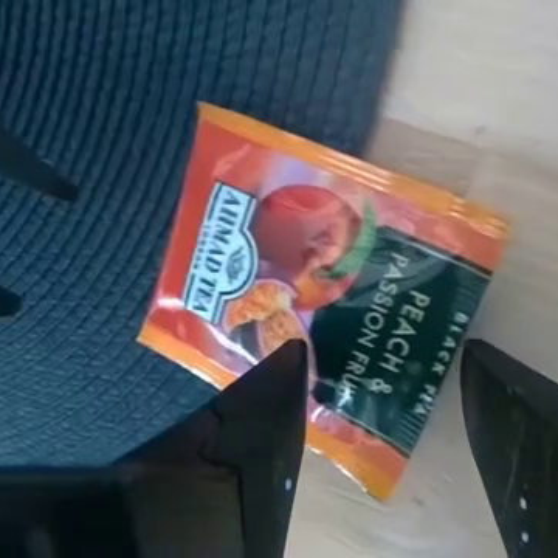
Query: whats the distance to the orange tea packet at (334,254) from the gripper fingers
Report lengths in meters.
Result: 0.028 m
